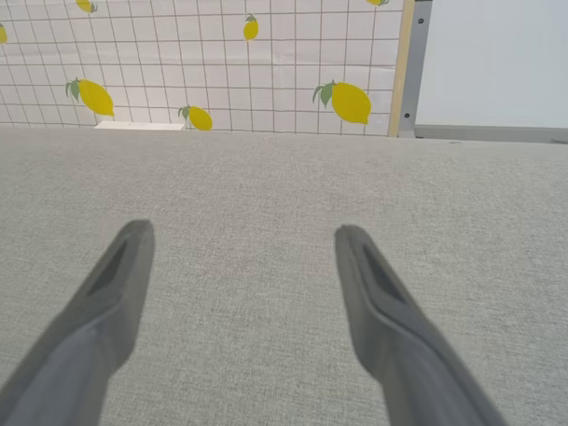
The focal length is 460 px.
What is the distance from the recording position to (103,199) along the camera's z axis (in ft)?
1.24

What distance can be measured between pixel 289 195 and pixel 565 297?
19.6cm

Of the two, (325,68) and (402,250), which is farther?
(325,68)

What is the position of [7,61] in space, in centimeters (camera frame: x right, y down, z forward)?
(-65.0, -36.0, 100.4)

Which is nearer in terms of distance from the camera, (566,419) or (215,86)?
(566,419)

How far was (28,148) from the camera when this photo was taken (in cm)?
47.0

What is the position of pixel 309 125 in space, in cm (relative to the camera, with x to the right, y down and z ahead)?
(5.6, -19.3, 101.3)

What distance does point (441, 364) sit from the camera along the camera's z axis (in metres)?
0.08

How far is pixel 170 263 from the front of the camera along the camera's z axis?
0.31 metres

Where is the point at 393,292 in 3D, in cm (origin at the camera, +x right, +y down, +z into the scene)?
(2.1, 1.5, 9.2)

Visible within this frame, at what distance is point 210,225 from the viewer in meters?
0.35

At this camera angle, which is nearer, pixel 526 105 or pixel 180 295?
pixel 180 295

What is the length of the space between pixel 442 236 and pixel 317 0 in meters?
0.67

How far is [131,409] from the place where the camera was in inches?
9.16

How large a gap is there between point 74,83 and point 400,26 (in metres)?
0.72

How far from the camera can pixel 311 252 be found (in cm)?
32.4

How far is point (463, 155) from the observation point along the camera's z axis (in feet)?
1.48

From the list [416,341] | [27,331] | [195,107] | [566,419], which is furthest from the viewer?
[195,107]

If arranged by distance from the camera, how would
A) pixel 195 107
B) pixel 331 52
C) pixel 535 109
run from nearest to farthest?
pixel 331 52, pixel 195 107, pixel 535 109

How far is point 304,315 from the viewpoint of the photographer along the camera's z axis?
27.9 centimetres

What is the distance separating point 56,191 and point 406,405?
0.38m

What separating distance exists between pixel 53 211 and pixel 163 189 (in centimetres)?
9.2

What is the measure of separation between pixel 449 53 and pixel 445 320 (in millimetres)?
941
